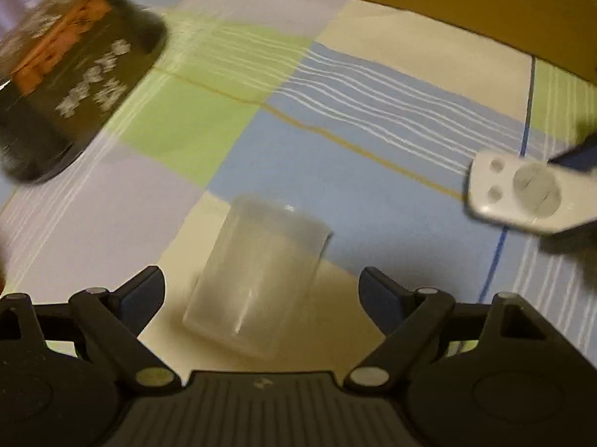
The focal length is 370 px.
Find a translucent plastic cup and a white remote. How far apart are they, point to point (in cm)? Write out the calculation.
Translucent plastic cup: pixel (261, 265), depth ≈ 19.5 cm
White remote: pixel (526, 194), depth ≈ 15.5 cm
Difference in the image plane ≈ 14.3 cm
Depth difference = 19.5 - 15.5 = 4.0 cm
Distance = sqrt(difference in the image plane^2 + depth difference^2) = sqrt(14.3^2 + 4.0^2) = 14.8 cm
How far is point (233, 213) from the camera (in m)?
0.215
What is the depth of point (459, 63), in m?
0.232
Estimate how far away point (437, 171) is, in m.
0.198
